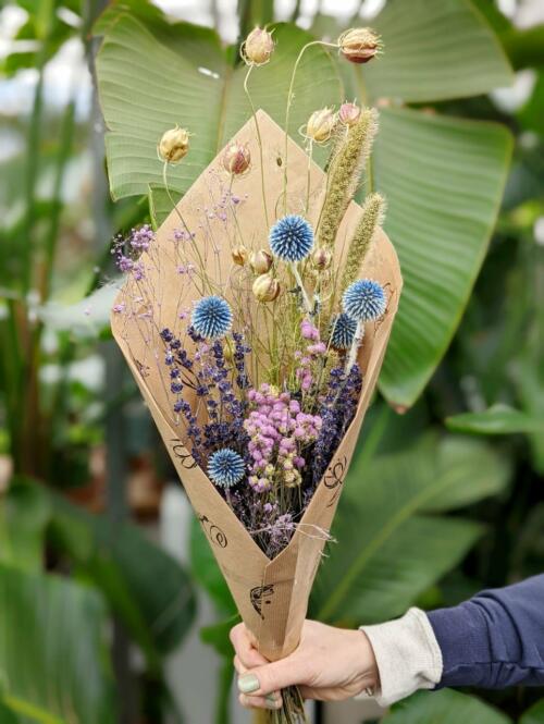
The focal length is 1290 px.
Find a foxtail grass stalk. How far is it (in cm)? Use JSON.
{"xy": [346, 174], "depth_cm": 89.5}
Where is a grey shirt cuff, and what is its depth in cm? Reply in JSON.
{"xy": [405, 655], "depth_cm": 100.1}
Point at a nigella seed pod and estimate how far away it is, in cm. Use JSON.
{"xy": [359, 45], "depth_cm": 91.0}
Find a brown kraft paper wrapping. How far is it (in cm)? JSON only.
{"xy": [141, 351], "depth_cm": 92.7}
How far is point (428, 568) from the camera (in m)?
1.452
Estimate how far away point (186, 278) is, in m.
0.948
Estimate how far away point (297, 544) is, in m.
0.888
